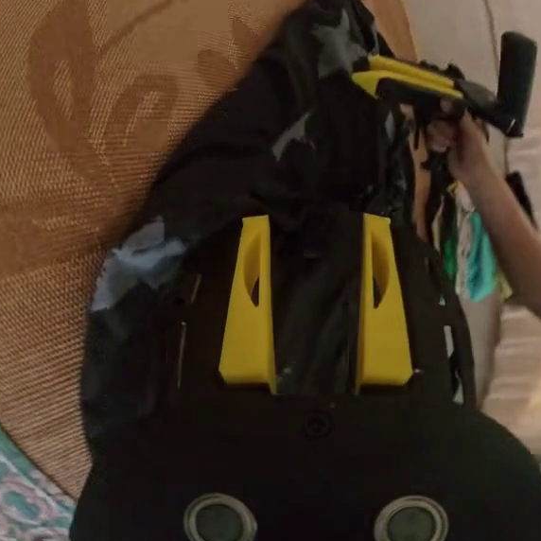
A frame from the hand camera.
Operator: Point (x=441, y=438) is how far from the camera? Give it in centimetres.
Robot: 4.4
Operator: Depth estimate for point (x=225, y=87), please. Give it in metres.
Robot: 0.138
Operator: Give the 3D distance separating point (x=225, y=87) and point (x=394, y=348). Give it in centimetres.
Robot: 16.2
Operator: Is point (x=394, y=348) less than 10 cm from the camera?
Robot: yes
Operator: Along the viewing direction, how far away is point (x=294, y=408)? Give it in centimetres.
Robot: 5.6
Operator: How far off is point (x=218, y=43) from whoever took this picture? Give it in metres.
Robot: 0.127
